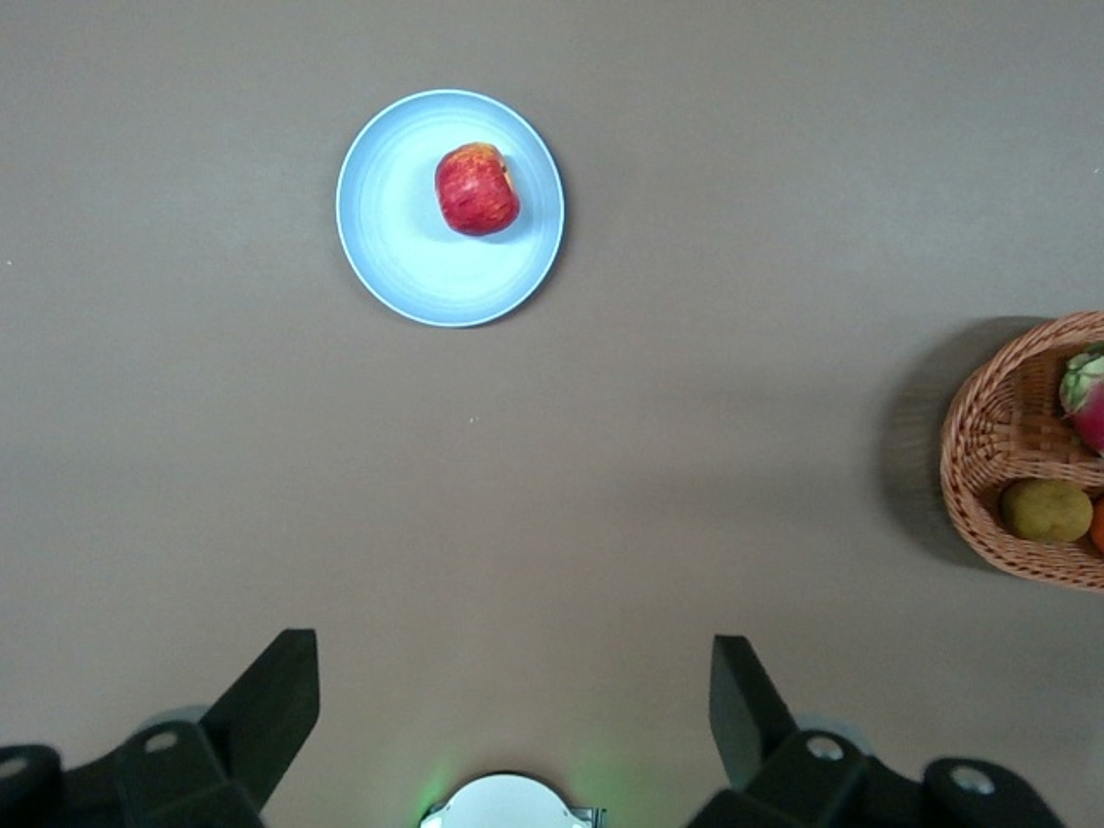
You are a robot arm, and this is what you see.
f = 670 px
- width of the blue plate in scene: 19.8 centimetres.
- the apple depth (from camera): 52.5 centimetres.
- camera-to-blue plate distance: 60.7 centimetres.
